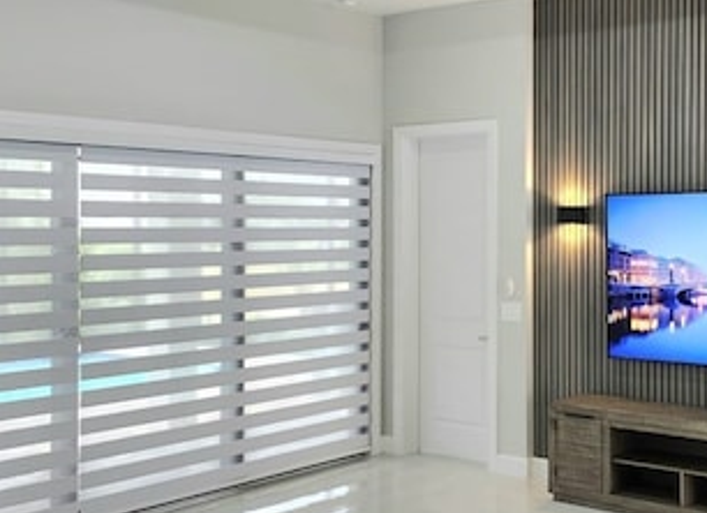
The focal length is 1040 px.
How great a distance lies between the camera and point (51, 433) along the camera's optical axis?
5135 millimetres

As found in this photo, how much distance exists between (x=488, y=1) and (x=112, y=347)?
2.90 m

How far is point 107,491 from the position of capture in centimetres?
537

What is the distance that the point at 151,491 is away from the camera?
5.54m

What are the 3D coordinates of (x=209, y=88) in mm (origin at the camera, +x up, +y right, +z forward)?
(906, -767, 5730)

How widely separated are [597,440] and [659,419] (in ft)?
1.24

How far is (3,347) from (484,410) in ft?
9.29

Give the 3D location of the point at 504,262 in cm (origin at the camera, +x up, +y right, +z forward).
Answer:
(-3, 90, 609)

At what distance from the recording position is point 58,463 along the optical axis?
5.17 m

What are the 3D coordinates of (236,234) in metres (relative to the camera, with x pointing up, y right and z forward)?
(0.12, -0.64, 5.89)

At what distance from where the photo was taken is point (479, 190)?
637 cm

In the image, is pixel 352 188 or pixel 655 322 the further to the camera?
pixel 352 188

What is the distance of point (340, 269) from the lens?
6472 millimetres

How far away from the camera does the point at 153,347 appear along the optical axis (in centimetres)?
554

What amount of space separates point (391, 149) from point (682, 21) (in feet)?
6.83

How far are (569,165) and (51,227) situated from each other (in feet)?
9.05

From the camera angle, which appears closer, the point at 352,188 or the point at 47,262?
the point at 47,262

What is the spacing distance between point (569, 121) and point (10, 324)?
3098 mm

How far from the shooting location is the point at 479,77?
6.19m

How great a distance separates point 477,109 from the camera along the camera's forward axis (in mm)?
6200

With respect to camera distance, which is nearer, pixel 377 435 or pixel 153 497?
pixel 153 497
